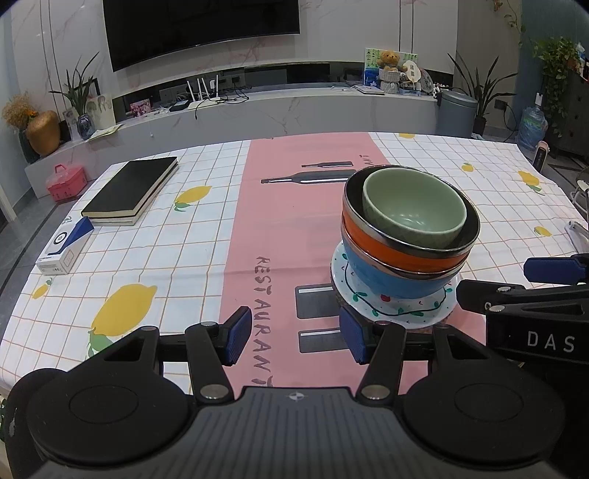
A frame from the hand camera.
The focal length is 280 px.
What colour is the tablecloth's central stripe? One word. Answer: Pink
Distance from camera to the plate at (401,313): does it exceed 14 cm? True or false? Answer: true
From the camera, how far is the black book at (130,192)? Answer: 44.8 cm from the camera.
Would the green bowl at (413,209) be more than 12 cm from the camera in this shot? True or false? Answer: true
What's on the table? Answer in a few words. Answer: Stacked bowls, a plate, a black book, a blue-white box
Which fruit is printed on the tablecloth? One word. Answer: Lemon
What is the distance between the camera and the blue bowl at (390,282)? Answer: Roughly 21.1 cm.
